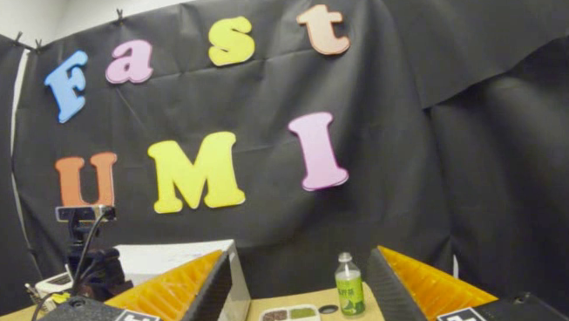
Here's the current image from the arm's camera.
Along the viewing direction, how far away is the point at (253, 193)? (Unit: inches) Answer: 38.1
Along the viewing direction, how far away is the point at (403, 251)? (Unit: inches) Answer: 35.7
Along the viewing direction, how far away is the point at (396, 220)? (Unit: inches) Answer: 36.5
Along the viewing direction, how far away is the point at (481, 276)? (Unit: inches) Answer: 27.1
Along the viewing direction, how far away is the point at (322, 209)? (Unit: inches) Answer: 37.4
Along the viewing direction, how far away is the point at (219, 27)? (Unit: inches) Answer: 41.6
